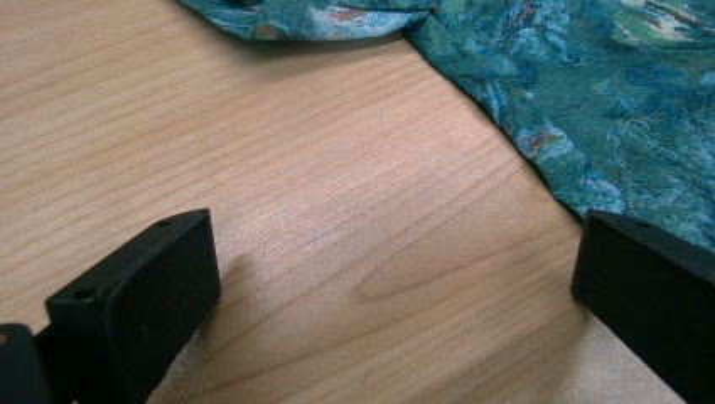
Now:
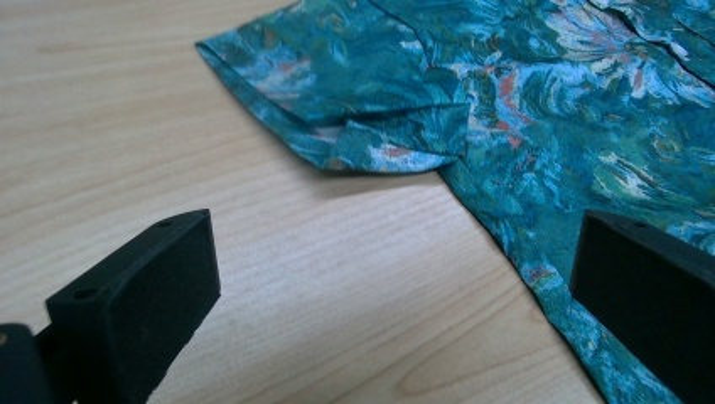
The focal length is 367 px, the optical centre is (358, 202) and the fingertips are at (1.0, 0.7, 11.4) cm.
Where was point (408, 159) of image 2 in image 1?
[364, 21]
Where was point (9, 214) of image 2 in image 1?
out of view
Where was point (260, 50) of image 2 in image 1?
out of view
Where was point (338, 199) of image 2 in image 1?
[281, 82]
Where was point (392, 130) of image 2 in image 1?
out of view
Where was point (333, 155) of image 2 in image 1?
[261, 20]
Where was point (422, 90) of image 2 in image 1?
out of view
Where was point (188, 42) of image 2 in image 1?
out of view
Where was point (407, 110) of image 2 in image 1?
out of view
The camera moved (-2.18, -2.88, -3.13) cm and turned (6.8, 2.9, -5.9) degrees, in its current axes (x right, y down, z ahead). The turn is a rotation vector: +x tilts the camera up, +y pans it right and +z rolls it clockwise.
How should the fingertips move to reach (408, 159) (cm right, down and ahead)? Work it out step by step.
Match in image 1: (364, 21)
Lens distortion: small
Corrected for the turn = (364, 21) rotated by (-6.8, -2.9, 5.9) degrees = (361, 73)
Disparity in y = 73 − 159 = -86 px
Pixels from centre = 73 − 202 = -129 px
Depth = (focal length × move down − pixels from centre × move ahead) ÷ disparity = (367 × (-2.88) − (-129) × (-3.13)) ÷ (-86) = (-1056.96 − 403.77) ÷ (-86) = -1460.73 ÷ (-86) = 17.0 cm
Right of the camera = (x − centre x) × depth ÷ focal length = (408 − 358) × 17.0 ÷ 367 = 2.3 cm
Down from the camera = (y − centre y) × depth ÷ focal length = (159 − 202) × 17.0 ÷ 367 = -2.0 cm
From the fingertips = (right, down, depth) − fingertips = (2.3, -2.0, 17.0) − (1.0, 0.7, 11.4) = (1.3, -2.7, 5.6) cm
Is that point where the fingertips would close? no
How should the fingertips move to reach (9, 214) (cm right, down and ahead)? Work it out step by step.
Match in image 1: out of view, so can't triangulate
Depth ≈ 14.5 cm
Right of the camera = (x − centre x) × depth ÷ focal length = (9 − 358) × 14.5 ÷ 367 = -13.8 cm
Down from the camera = (y − centre y) × depth ÷ focal length = (214 − 202) × 14.5 ÷ 367 = 0.5 cm
From the fingertips = (right, down, depth) − fingertips = (-13.8, 0.5, 14.5) − (1.0, 0.7, 11.4) = (-14.8, -0.2, 3.1) cm
Is that point where the fingertips would close? no
